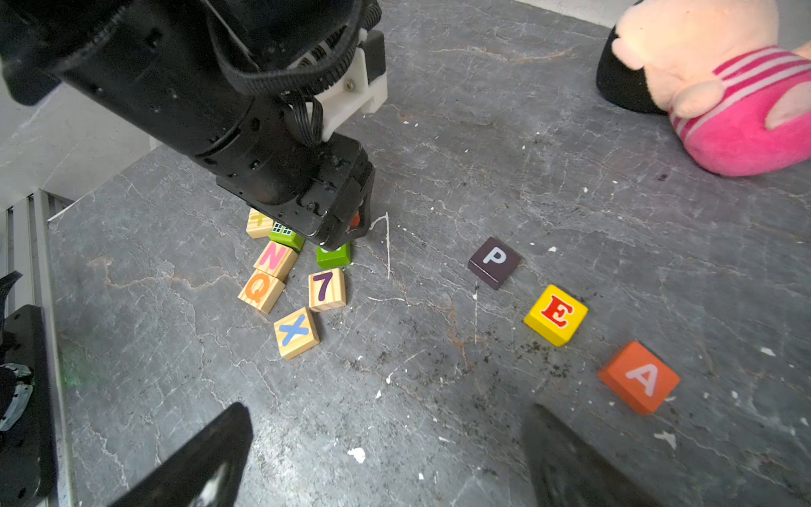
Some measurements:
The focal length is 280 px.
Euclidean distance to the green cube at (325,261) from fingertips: 183 millimeters.
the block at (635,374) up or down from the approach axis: Down.
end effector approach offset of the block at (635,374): 69 millimeters.
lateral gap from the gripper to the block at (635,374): 156 millimeters right.
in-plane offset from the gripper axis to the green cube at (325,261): 62 millimeters left / 35 millimeters down.
